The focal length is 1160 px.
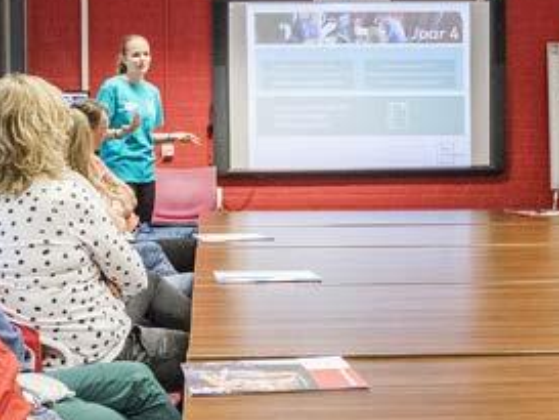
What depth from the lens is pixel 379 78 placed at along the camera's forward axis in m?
8.43

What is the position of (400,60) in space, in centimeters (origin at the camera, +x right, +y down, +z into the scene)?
(87, -108, 841)

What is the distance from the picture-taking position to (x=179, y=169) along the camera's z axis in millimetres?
8185

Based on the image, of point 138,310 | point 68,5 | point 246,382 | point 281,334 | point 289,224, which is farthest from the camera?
point 68,5

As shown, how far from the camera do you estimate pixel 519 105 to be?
8540 millimetres

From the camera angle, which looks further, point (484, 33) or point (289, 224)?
point (484, 33)

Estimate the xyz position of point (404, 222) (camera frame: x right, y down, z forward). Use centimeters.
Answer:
(58, 6, 534)

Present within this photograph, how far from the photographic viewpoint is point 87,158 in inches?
138

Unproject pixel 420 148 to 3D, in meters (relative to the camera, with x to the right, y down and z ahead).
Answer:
(1.03, -0.45, 8.45)

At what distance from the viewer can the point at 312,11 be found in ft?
27.3

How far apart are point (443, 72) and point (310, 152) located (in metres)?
1.13

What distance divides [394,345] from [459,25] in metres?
6.52

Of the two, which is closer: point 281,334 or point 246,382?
point 246,382

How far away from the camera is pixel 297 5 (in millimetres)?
8301

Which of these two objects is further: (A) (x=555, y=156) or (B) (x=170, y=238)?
(A) (x=555, y=156)

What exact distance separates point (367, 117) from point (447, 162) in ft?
2.19

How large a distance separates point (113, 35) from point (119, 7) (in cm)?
20

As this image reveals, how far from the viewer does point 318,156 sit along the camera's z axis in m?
8.41

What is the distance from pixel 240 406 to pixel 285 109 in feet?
22.2

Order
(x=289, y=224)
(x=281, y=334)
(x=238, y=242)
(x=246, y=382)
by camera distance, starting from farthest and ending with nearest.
(x=289, y=224) → (x=238, y=242) → (x=281, y=334) → (x=246, y=382)

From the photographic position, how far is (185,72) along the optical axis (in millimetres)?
8323

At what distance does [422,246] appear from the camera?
407cm

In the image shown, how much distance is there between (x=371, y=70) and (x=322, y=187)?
916 mm
